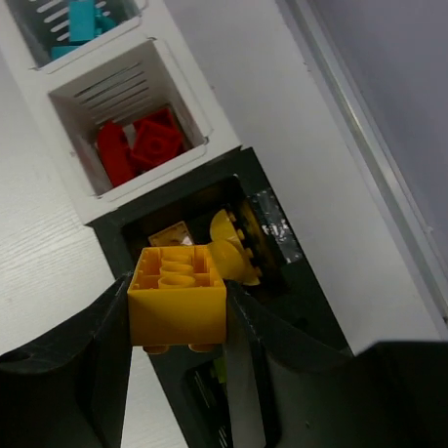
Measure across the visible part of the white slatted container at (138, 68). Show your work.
Real span ≈ 10.3 cm
Edges: (32, 112), (183, 39)
Span in pixels = √((183 - 32)² + (112 - 39)²) = 168 px
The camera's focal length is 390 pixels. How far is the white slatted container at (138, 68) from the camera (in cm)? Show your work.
Depth = focal length · real span / span in pixels = 390 · 10.3 / 168 = 23.9 cm
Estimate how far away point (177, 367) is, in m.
0.218
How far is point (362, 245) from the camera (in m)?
0.337
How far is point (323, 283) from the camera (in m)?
0.338
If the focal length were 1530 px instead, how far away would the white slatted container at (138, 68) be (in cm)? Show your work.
Depth = focal length · real span / span in pixels = 1530 · 10.3 / 168 = 93.8 cm
